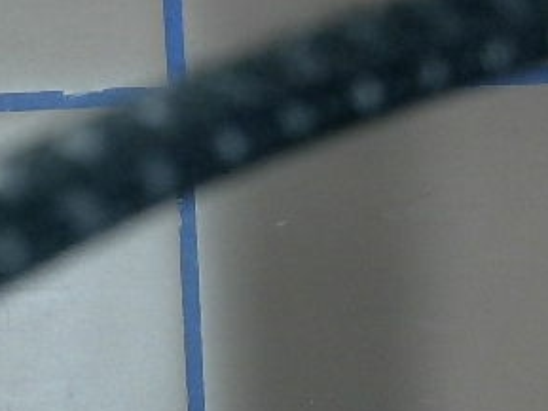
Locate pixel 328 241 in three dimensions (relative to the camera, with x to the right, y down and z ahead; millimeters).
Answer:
(30, 20, 493)

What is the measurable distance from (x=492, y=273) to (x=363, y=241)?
74 millimetres

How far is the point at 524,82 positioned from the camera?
48.9 cm

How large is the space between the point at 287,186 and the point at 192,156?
0.818 ft

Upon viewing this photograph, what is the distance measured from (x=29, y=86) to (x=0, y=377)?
0.166 m

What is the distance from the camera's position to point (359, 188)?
490mm

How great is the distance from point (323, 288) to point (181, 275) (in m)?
0.080

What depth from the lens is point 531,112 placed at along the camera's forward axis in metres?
0.491

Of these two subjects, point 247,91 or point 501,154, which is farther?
point 501,154

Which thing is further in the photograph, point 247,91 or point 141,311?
point 141,311

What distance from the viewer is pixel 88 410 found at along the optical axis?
1.628 ft

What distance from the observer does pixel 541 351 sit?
513mm

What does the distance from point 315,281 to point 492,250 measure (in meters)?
0.098

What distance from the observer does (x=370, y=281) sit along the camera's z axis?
49.8cm

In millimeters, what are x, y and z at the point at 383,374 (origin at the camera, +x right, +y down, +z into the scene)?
(61, 95, 507)

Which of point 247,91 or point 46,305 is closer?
point 247,91

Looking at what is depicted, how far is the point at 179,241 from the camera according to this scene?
48.5 cm

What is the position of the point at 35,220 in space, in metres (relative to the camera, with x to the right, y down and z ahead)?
(-0.059, 0.004, 0.215)

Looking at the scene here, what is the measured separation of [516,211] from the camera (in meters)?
0.499

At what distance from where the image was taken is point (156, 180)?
232 millimetres

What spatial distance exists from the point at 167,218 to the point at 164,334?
66 mm
